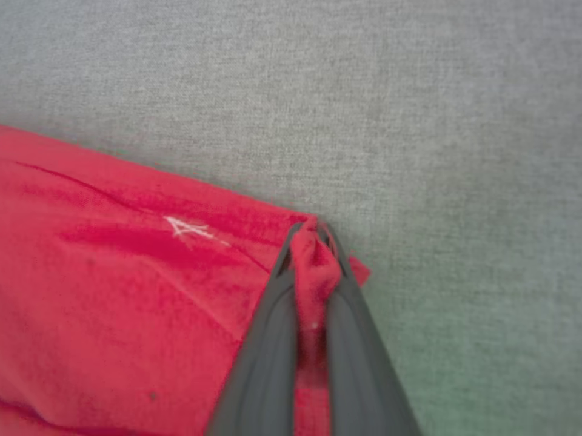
Input: how far apart the garment near <103, 272> and the spot at pixel <227, 338>
(in mm)
Output: About 60 mm, straight-line.
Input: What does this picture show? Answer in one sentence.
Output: A dark gripper is pinching the corner of a red piece of fabric that lies on a plain grey surface.
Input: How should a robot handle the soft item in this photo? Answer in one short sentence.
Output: Pinch it firmly by an edge and lift slowly so it doesn't slip or bunch up.
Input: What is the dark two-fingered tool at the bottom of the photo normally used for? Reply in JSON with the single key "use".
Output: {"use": "gripping and holding objects"}
Input: Estimate depth: the garment near <103, 272>. (in mm)
Output: The depth is 124 mm.
